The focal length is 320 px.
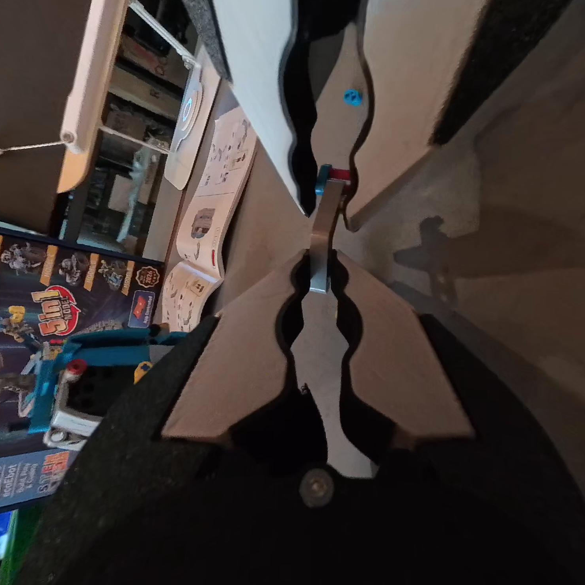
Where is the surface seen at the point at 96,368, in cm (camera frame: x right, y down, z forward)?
(-10.6, 4.1, 18.8)

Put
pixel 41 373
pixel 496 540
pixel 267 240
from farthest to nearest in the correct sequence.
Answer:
1. pixel 267 240
2. pixel 41 373
3. pixel 496 540

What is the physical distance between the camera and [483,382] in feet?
0.232

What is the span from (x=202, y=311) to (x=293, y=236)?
129 millimetres

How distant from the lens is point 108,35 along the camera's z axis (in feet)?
1.149

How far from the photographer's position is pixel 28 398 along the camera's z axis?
41.5 cm

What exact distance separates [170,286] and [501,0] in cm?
38.4

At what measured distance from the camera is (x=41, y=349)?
415mm

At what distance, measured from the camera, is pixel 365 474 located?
0.492ft

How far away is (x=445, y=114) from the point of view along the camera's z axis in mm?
75

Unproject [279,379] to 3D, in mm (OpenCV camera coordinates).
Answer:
(-3, 20, 76)

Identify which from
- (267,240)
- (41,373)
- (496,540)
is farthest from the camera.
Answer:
(267,240)

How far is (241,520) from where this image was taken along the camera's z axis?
50mm

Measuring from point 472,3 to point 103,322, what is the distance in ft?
1.631

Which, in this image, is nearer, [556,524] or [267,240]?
[556,524]

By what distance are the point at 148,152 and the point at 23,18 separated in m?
3.778

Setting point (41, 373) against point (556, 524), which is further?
point (41, 373)

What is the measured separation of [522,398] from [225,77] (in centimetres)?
14.3

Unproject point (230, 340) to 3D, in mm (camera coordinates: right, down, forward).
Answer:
(-16, 13, 88)

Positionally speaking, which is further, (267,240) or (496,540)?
(267,240)

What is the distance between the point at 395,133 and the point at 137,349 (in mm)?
190

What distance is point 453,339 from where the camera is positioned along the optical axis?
0.083 m

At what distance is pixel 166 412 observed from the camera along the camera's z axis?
0.233ft
